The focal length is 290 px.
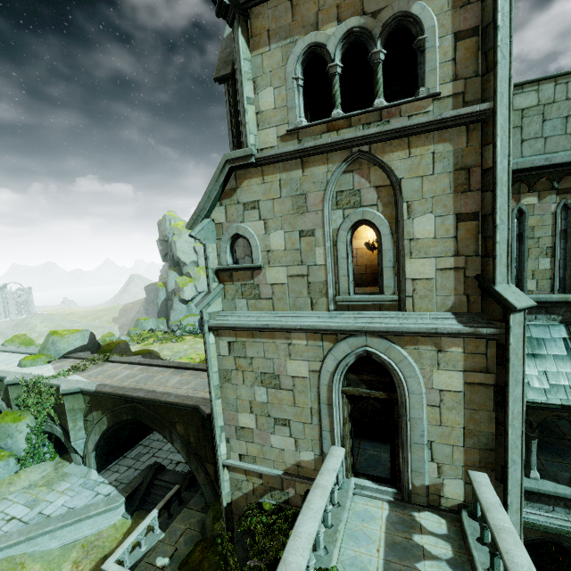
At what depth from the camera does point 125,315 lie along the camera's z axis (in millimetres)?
79438

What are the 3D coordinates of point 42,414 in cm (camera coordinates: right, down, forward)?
(-1418, 752, 1666)

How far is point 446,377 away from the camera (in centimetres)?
655

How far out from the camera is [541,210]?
7691 mm

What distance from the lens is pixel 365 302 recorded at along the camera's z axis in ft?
23.6

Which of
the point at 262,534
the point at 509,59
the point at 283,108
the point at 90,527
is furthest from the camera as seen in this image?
the point at 90,527

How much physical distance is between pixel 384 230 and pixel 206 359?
6539 millimetres

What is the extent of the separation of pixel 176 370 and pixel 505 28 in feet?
61.6

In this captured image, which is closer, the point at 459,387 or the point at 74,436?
the point at 459,387

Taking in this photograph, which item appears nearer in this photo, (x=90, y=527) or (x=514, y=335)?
(x=514, y=335)

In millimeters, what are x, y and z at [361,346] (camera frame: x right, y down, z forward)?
(1901, 1523, 7113)

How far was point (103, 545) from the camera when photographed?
1262cm

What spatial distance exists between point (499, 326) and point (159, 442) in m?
19.5

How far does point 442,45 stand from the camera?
5.97 m

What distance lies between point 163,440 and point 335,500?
50.2ft

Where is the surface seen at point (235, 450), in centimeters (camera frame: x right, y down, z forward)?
(-156, 520, 902)

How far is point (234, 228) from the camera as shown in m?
8.24

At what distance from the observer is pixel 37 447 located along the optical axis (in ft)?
54.3

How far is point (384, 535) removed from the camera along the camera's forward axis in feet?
20.8

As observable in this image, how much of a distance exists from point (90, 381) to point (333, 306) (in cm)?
1609

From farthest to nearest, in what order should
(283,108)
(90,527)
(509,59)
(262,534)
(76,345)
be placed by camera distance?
(76,345) → (90,527) → (262,534) → (283,108) → (509,59)

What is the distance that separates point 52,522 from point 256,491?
36.7 feet

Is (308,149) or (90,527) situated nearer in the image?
(308,149)
